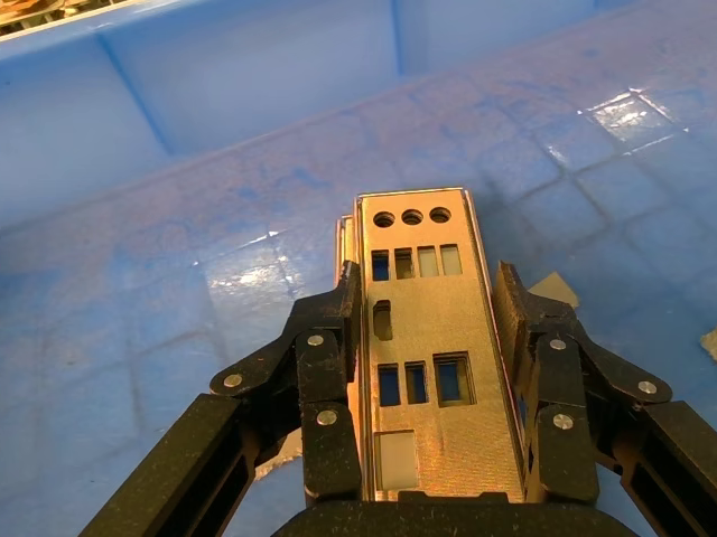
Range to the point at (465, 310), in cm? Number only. 16
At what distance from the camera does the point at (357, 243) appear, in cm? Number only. 18
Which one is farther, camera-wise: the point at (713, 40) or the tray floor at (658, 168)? point at (713, 40)
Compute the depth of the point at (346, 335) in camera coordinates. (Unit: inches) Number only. 5
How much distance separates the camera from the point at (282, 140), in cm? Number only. 24
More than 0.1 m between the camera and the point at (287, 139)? Yep
